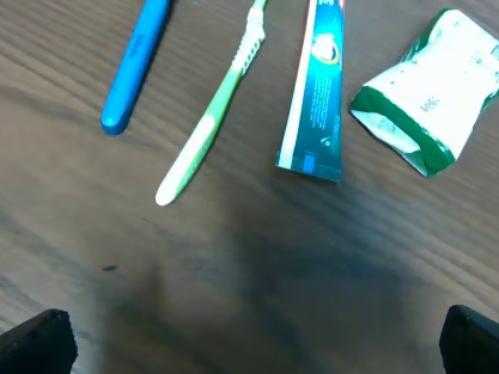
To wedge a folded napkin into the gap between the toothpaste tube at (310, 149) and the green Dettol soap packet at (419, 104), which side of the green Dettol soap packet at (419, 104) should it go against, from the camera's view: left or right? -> left
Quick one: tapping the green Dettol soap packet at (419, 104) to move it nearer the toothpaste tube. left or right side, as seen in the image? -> right
